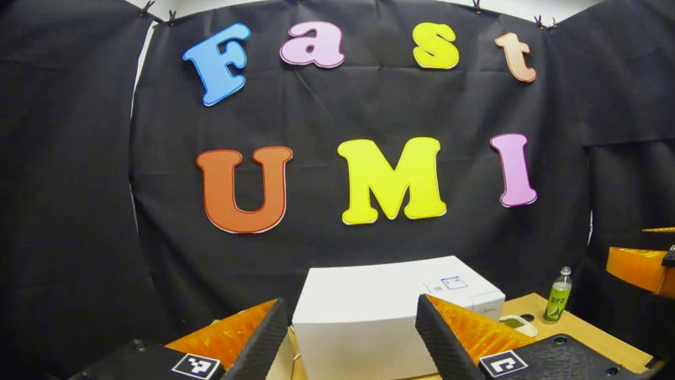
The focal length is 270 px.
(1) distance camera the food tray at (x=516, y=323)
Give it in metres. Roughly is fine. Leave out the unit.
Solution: 0.56
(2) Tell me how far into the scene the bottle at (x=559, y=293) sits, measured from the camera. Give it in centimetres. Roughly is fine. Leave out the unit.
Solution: 49
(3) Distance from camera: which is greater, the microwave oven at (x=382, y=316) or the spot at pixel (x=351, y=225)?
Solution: spot at pixel (x=351, y=225)
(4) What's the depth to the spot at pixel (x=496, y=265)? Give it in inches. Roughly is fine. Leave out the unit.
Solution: 33
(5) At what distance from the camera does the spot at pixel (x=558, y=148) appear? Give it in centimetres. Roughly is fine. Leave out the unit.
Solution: 81
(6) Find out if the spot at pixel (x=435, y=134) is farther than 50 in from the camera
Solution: no
